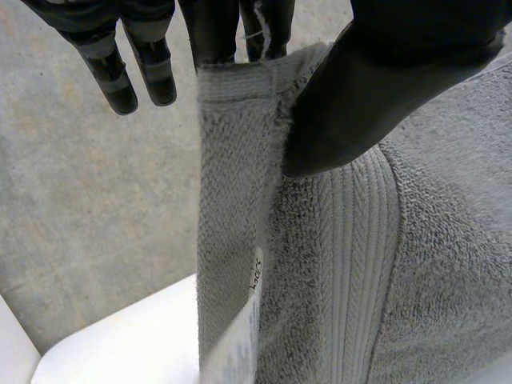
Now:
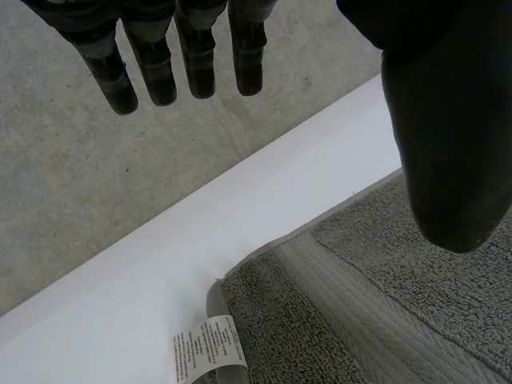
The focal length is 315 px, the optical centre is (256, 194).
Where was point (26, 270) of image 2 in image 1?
[98, 299]
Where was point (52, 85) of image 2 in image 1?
[145, 162]
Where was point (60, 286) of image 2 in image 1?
[122, 318]
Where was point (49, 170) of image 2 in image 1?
[130, 224]
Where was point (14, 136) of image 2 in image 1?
[111, 198]
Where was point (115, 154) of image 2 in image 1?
[180, 218]
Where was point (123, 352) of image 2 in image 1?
out of view
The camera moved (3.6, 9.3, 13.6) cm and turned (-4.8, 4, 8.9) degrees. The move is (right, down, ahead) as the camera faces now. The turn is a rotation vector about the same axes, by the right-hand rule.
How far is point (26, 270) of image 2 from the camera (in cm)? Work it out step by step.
Match in image 1: (98, 299)
Lens distortion: small
Without the rotation = (98, 299) rotated by (4.8, -4, -8.9) degrees = (91, 299)
Shift in x = 91 - 26 = 65 px
Pixels from centre = 91 - 256 = -165 px
Depth = (focal length * move right - pixels from centre * move ahead) / shift = (315 * 3.6 - (-165) * 13.6) / 65 = (1134 - (-2244)) / 65 = 3378 / 65 = 52.0 cm
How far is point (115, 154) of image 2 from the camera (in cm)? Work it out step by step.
Match in image 1: (180, 218)
Lens distortion: small
Without the rotation = (180, 218) rotated by (4.8, -4, -8.9) degrees = (159, 205)
Shift in y = 205 - 154 = 51 px
Pixels from centre = 205 - 194 = 11 px
Depth = (focal length * move down - pixels from centre * move ahead) / shift = (315 * 9.3 - 11 * 13.6) / 51 = (2929.5 - 149.6) / 51 = 2779.9 / 51 = 54.5 cm
